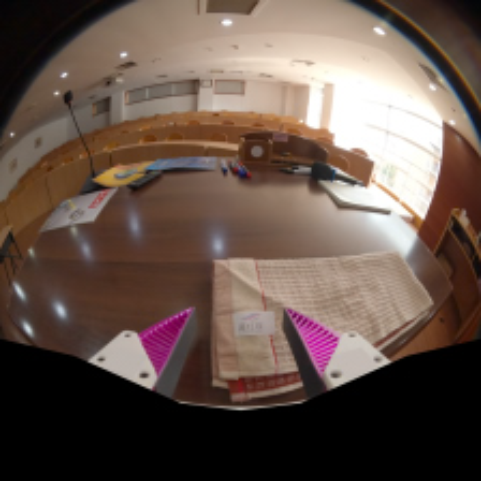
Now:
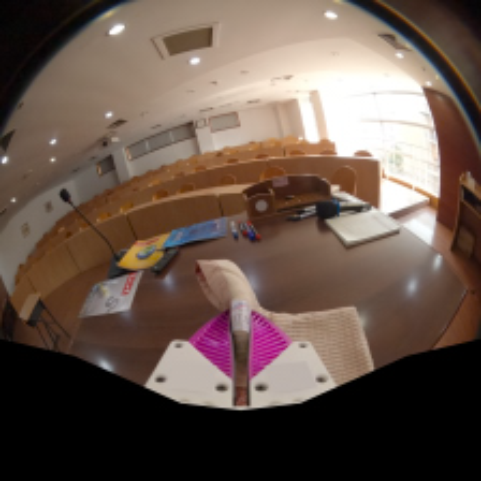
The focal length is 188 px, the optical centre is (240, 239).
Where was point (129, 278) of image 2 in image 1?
[102, 193]
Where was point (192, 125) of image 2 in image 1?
[197, 82]
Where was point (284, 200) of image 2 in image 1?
[280, 155]
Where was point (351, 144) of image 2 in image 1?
[349, 141]
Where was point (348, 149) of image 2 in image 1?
[346, 144]
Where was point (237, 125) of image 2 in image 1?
[241, 93]
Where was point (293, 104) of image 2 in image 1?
[304, 89]
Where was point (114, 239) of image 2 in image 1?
hidden
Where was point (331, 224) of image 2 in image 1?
[325, 184]
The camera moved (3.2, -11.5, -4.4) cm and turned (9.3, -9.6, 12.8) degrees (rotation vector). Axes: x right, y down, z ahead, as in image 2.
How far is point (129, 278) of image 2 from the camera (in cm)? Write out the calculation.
Same point in image 1: (102, 193)
Lens distortion: too large to triangulate
Estimated depth ≈ 60.2 cm
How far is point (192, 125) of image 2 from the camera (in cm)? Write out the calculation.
Same point in image 1: (197, 82)
Lens distortion: too large to triangulate
Estimated depth ≈ 599.9 cm
